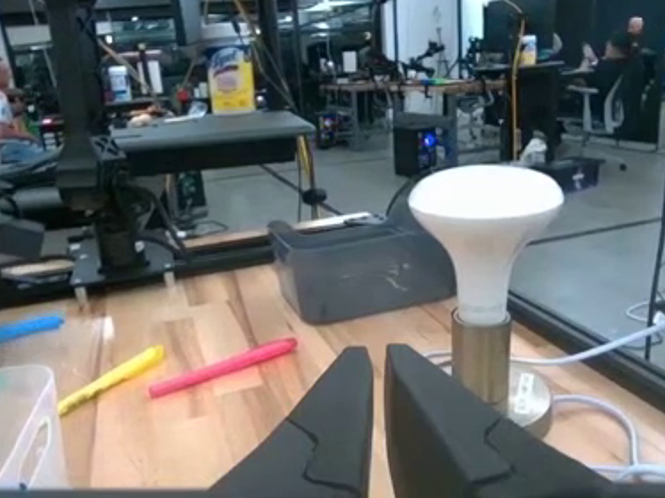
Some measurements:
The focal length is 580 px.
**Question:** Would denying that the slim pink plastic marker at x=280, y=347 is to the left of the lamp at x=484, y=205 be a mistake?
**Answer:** yes

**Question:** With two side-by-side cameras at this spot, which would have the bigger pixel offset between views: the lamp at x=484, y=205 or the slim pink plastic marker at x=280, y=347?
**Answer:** the lamp

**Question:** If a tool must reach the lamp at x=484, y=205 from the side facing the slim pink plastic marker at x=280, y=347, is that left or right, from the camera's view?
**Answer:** left

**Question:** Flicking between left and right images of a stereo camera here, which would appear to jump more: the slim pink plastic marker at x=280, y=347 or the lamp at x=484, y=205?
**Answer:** the lamp

